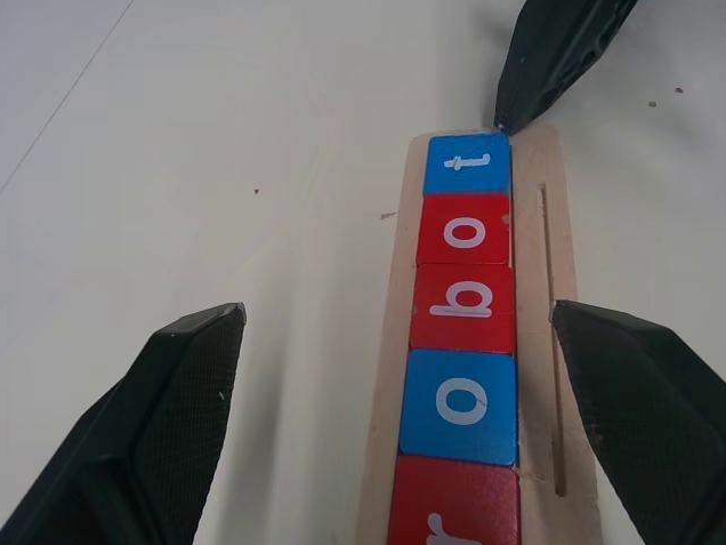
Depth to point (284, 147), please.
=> Maybe 21.7 centimeters.
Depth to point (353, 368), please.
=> Maybe 15.0 centimeters.
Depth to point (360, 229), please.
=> Maybe 18.1 centimeters.
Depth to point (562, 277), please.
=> Maybe 14.5 centimeters.
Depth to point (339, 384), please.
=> Maybe 14.8 centimeters.
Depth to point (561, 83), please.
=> Maybe 16.2 centimeters.
